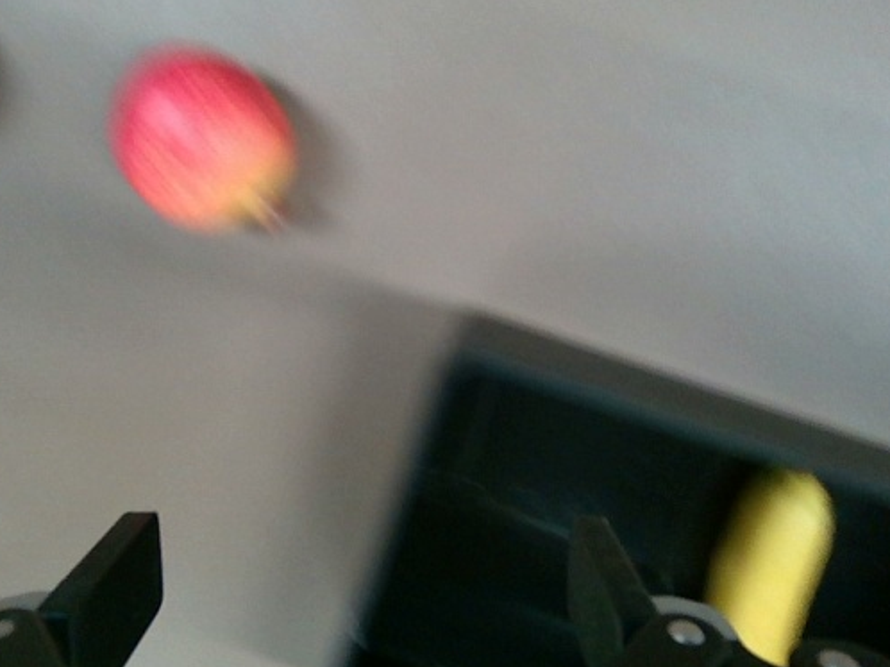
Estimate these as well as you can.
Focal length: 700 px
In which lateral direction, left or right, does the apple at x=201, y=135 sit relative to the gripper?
For the apple at x=201, y=135, it's left.
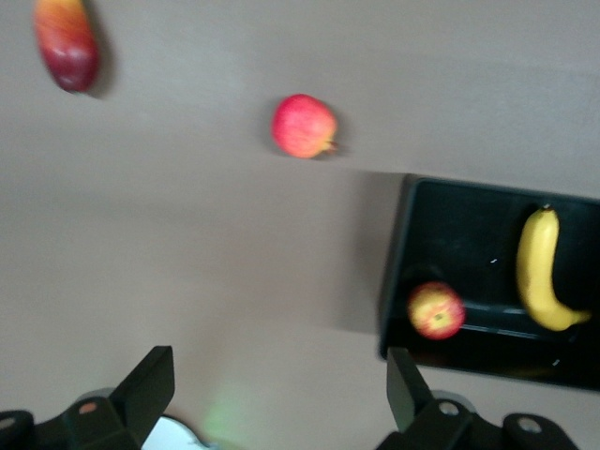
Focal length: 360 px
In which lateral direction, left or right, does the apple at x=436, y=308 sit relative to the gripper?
For the apple at x=436, y=308, it's right.
